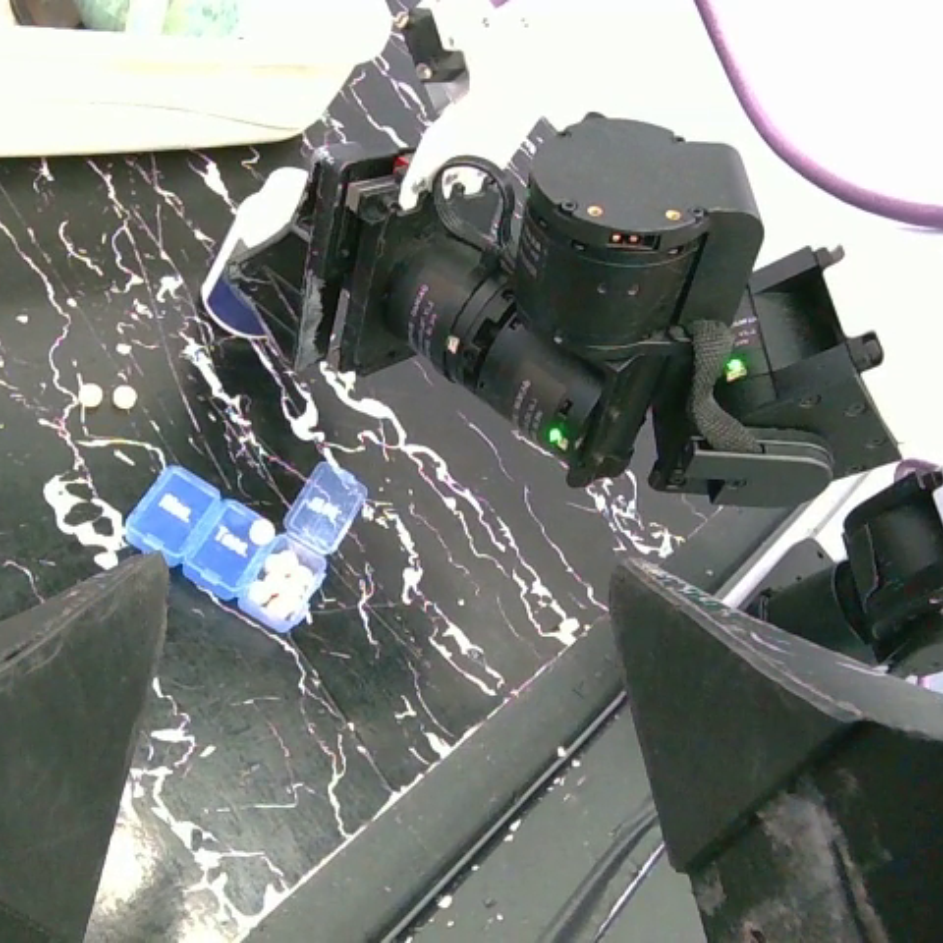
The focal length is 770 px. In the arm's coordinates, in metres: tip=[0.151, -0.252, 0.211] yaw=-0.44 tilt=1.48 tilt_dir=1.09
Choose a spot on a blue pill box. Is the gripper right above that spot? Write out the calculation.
Blue pill box: pixel (181, 501)
Going straight down, the gripper lands at: (170, 788)
Error right in the picture ≈ -0.021 m
Error up in the picture ≈ 0.113 m
Picture right, in the arm's axes = (cos(yaw), sin(yaw)) = (cos(-0.44), sin(-0.44)) = (0.905, -0.426)
Picture up, in the arm's axes = (-sin(yaw), cos(yaw)) = (0.426, 0.905)
Move = error right × picture right + error up × picture up = -0.021 × (0.905, -0.426) + 0.113 × (0.426, 0.905) = (0.029, 0.111) m
Goal = tip + move = (0.151, -0.252) + (0.029, 0.111) = (0.180, -0.141) m
Length of the move = √(0.029² + 0.111²) = 0.115 m
Lined up (within 0.02 m)? 0.115 ≥ 0.02, so no
